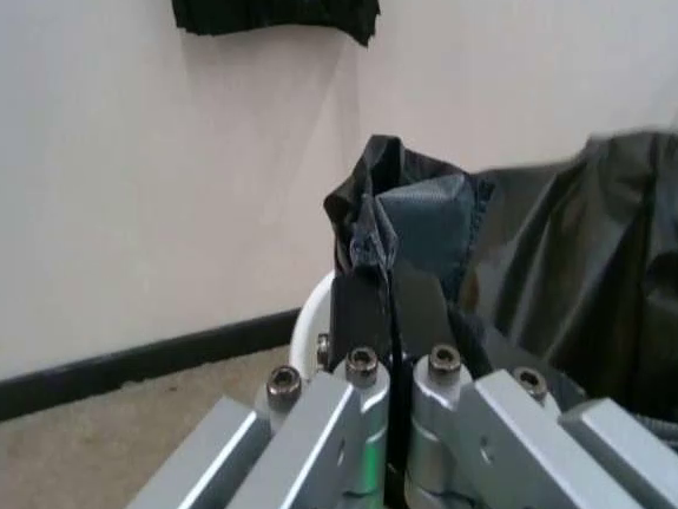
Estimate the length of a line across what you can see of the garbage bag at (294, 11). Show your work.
Real size ≈ 24.3 cm
Endpoints: (173, 11), (379, 11)
Size in pixels = 379 − 173 = 206 px
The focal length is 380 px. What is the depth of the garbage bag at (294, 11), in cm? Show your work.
Distance = focal length × real size / size in pixels = 380 × 24.3 / 206 = 44.8 cm
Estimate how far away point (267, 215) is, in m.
0.60
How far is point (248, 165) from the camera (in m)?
0.56
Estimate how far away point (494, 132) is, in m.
0.68
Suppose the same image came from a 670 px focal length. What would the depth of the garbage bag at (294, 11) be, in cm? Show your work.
Distance = focal length × real size / size in pixels = 670 × 24.3 / 206 = 79.0 cm
